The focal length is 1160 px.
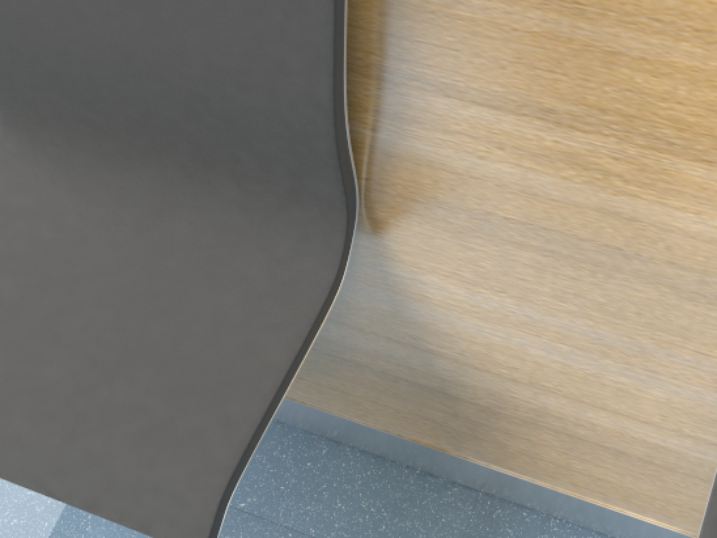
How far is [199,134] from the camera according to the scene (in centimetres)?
134

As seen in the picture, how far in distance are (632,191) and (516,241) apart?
6.3 inches

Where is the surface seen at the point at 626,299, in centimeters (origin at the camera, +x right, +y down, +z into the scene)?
(30, 3, 130)

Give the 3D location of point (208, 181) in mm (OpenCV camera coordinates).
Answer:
(-180, -106, 1406)

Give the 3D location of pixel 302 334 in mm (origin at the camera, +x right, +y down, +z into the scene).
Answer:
(-63, 75, 1335)

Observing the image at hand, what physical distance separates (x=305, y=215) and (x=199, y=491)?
1.13 ft

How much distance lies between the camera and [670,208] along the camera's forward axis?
120 centimetres

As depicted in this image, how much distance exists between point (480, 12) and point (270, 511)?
0.81m

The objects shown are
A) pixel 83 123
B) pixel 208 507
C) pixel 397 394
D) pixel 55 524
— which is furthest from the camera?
pixel 55 524

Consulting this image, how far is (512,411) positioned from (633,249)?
1.09ft

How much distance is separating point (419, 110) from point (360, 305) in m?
0.32

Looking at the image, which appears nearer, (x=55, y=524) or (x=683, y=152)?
(x=683, y=152)

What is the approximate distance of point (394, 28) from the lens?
1203 mm

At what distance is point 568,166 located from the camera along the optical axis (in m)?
1.22

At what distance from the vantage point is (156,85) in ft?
4.27

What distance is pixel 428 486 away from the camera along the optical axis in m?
1.63

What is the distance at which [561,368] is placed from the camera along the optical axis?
1406mm

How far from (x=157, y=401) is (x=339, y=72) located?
42 centimetres

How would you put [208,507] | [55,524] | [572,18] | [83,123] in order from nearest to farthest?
[572,18], [208,507], [83,123], [55,524]

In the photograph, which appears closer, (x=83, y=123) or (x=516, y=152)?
(x=516, y=152)

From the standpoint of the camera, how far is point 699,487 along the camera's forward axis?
56.5 inches

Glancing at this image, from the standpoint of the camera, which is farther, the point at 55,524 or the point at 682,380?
the point at 55,524

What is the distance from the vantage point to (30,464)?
1.29 metres
